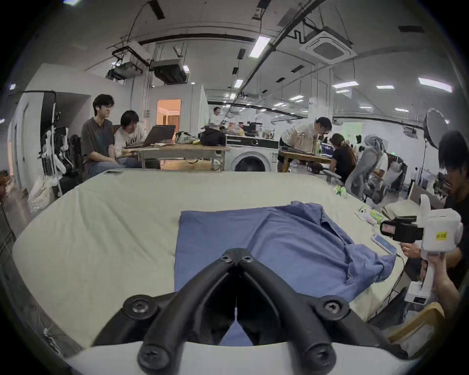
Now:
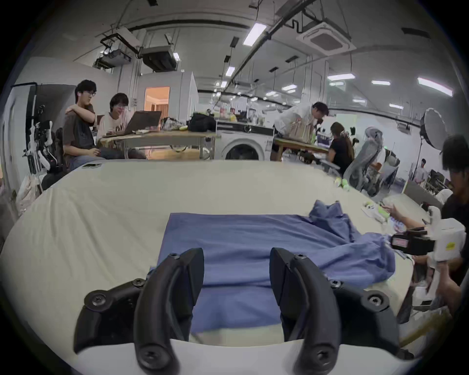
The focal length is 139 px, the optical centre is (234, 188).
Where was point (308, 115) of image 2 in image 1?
[311, 128]
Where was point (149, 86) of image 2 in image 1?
[160, 98]
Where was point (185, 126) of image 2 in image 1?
[198, 140]
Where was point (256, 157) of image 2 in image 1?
[263, 168]
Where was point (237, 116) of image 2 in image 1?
[246, 128]
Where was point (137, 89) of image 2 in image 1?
[149, 101]
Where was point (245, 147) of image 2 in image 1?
[253, 158]
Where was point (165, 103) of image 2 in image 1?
[176, 114]
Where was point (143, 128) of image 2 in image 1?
[160, 141]
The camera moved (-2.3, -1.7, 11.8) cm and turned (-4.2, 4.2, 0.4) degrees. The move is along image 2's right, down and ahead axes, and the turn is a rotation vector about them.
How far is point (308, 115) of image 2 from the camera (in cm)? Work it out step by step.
Same point in image 1: (311, 128)
Lens distortion: too large to triangulate
Depth by eye ~ 144.3 cm
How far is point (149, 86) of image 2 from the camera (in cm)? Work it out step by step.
Same point in image 1: (160, 98)
Lens distortion: too large to triangulate
Depth by eye ~ 401.5 cm
